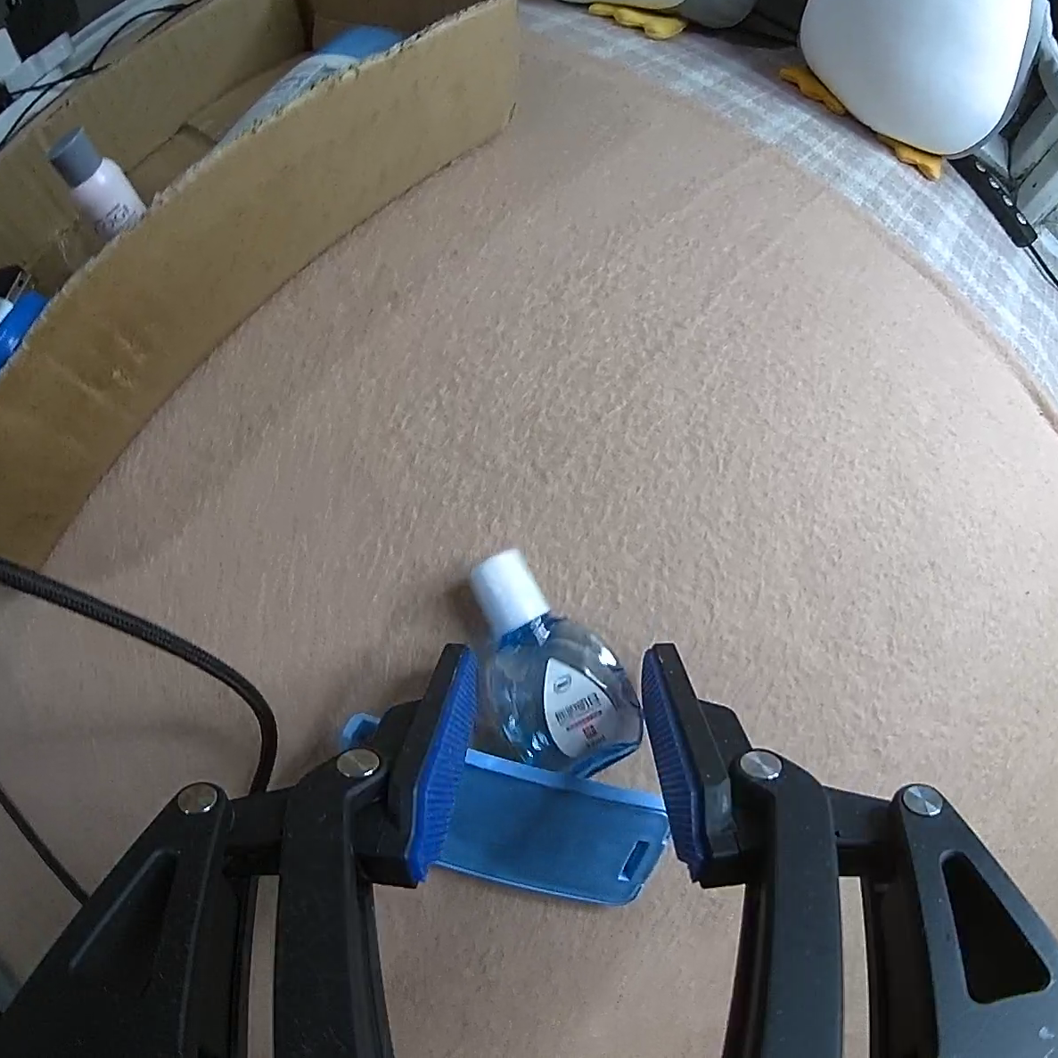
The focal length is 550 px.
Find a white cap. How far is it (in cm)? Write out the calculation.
Pixel: (503, 585)
Opposite edges: (490, 558), (524, 625)
Size in pixels = sqrt((524 - 490)^2 + (625 - 558)^2) = 75 px
Real size ≈ 1.7 cm
Depth = focal length * real size / size in pixels = 550 * 1.7 / 75 = 12.5 cm
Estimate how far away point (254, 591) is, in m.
0.132
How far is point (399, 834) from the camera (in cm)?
6.5
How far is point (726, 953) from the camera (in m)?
0.115
